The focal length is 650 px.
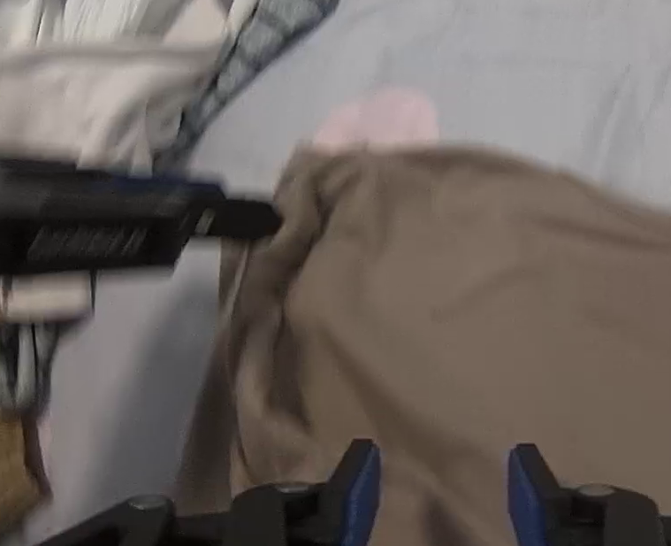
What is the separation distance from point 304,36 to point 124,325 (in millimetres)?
196

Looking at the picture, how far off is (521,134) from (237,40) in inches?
7.64

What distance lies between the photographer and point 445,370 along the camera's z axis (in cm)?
23.0

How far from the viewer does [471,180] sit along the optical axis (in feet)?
0.849

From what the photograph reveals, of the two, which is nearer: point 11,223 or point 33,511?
point 11,223

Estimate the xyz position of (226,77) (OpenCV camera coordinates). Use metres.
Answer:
(-0.067, -0.115, 0.374)

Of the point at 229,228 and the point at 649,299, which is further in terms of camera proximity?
the point at 229,228

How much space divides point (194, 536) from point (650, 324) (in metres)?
0.177

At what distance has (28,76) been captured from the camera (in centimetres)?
35.2

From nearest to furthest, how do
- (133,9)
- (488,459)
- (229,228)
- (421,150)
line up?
1. (488,459)
2. (229,228)
3. (421,150)
4. (133,9)

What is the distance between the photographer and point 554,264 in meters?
0.229

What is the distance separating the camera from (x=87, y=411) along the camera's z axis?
357mm

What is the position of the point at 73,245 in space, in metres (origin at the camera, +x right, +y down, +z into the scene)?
(-0.074, -0.008, 0.173)

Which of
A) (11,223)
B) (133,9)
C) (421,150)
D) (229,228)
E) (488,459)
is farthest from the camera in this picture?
(133,9)

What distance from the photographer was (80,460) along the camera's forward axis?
0.347m

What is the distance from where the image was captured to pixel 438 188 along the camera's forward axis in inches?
10.38

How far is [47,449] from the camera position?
366mm

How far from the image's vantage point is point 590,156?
256 millimetres

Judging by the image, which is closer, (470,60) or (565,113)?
(565,113)

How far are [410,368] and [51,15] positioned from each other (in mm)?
318

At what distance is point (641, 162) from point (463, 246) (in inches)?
3.24

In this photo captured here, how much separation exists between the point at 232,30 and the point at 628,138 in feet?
0.793

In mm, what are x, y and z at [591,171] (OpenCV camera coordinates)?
(104, -43, 253)
